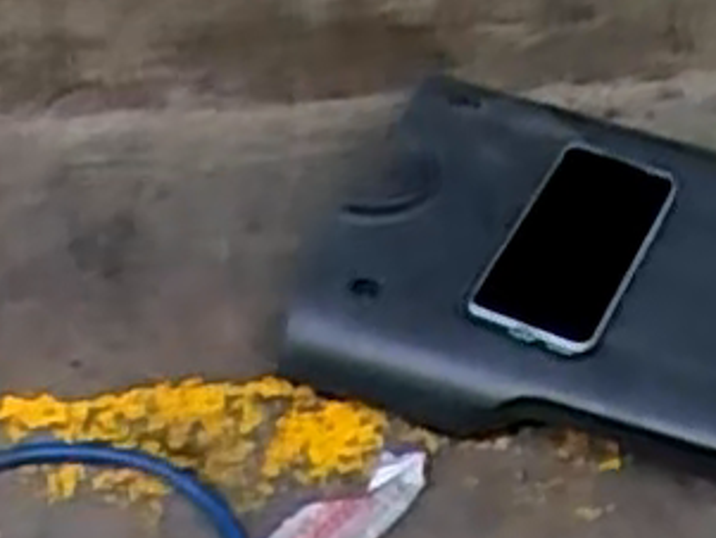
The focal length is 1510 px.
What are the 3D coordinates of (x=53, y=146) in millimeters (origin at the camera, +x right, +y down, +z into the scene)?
(-198, -81, 1015)

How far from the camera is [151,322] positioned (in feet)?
2.998

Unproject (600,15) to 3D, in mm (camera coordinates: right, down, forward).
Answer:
(163, -171, 1003)

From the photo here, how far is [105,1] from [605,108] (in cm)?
33.7

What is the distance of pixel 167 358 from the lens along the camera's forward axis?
2.923ft

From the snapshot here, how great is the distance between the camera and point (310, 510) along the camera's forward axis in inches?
32.49

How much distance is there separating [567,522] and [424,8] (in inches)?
13.58

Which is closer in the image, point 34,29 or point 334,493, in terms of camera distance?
point 334,493

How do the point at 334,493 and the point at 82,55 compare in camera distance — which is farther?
the point at 82,55

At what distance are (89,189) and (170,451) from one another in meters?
0.213

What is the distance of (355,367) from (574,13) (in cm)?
30.3

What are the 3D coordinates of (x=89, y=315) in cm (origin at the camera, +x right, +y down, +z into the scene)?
(-15.8, 2.7, 92.4)

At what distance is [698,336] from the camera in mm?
820

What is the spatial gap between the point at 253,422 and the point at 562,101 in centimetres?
32.4

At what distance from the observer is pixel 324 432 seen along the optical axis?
854 millimetres

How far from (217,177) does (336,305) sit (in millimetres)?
157

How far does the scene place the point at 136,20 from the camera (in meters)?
0.956

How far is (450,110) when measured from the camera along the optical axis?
0.947 meters

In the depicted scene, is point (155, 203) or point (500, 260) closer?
point (500, 260)

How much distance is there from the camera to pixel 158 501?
83.1cm

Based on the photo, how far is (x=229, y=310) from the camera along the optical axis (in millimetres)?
914
